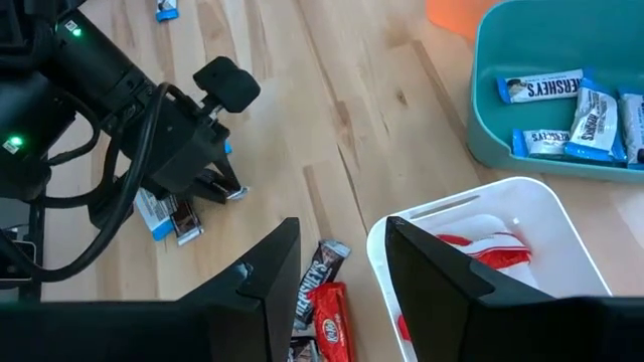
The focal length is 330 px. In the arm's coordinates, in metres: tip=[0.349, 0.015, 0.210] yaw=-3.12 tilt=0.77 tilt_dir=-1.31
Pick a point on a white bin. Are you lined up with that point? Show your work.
White bin: at (524, 227)
Where the gripper would land if it went straight down: (378, 276)
Error right in the picture: about 0.121 m
Error up in the picture: about 0.040 m
Picture right, in the arm's axes = (cos(yaw), sin(yaw)) = (cos(-3.12), sin(-3.12)) = (-1.000, -0.022)
Picture up, in the arm's axes = (-sin(yaw), cos(yaw)) = (0.022, -1.000)
Move = error right * picture right + error up * picture up = 0.121 * (-1.000, -0.022) + 0.040 * (0.022, -1.000) = (-0.120, -0.043) m
New position = tip + move = (0.349, 0.015) + (-0.120, -0.043) = (0.229, -0.028) m
Length of the move = sqrt((-0.120)^2 + (-0.043)^2) = 0.127 m
Lined up (within 0.02 m)? 0.127 >= 0.02, so no
